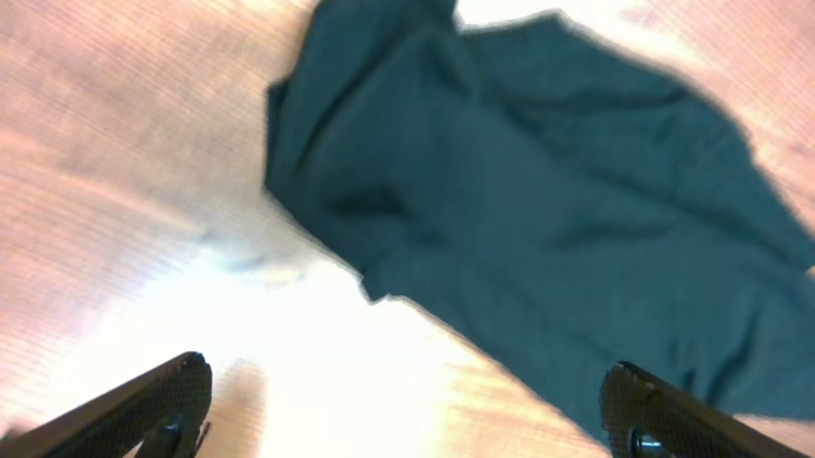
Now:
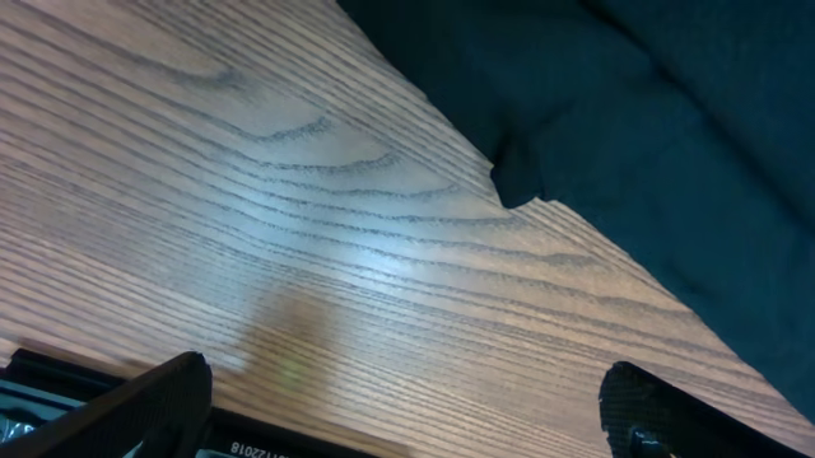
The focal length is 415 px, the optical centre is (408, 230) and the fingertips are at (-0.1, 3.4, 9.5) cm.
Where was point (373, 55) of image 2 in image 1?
[295, 223]
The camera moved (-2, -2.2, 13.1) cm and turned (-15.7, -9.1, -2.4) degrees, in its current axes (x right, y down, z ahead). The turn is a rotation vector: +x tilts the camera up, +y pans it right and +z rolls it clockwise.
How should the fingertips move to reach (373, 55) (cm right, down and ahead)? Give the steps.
Match in image 1: (295, 223)
Lens distortion: small
Corrected for the turn = (295, 223) rotated by (15.7, 9.1, 2.4) degrees = (363, 104)
Parallax in y = 104 - 55 = 49 px
Pixels from centre = 104 - 230 = -126 px
Depth = (focal length * move down - pixels from centre * move ahead) / parallax = (415 * (-2.2) - (-126) * 13.1) / 49 = (-913 - (-1650.6)) / 49 = 737.6 / 49 = 15.1 cm
Right of the camera = (x - centre x) * depth / focal length = (373 - 408) * 15.1 / 415 = -1.3 cm
Down from the camera = (y - centre y) * depth / focal length = (55 - 230) * 15.1 / 415 = -6.4 cm
Offset = (right, down, depth) - fingertips = (-1.3, -6.4, 15.1) - (-0.1, 3.4, 9.5) = (-1.2, -9.8, 5.6) cm
Between the fingers? no
